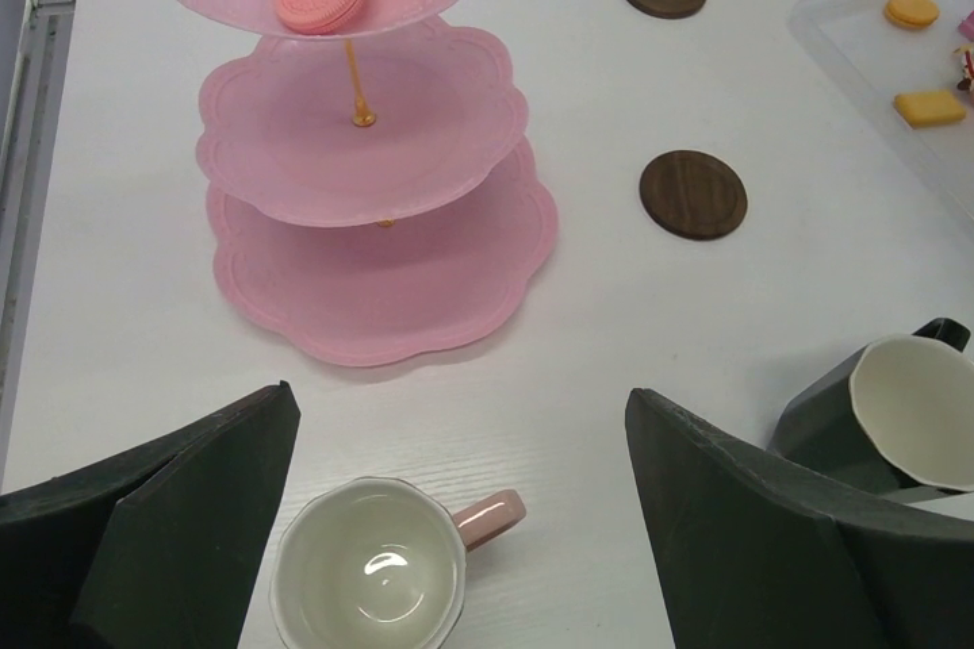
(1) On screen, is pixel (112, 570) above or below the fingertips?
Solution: In the photo, pixel (112, 570) is below the fingertips.
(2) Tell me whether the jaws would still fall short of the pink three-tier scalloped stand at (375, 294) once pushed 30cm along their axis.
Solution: Nope.
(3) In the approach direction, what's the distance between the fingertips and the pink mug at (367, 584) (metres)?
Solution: Looks like 0.015m.
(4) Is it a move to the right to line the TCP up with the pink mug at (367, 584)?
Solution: Nope.
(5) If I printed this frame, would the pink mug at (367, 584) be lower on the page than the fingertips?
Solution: Yep.
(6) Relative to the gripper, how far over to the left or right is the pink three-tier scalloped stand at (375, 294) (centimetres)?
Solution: About 7.5cm to the left, I think.
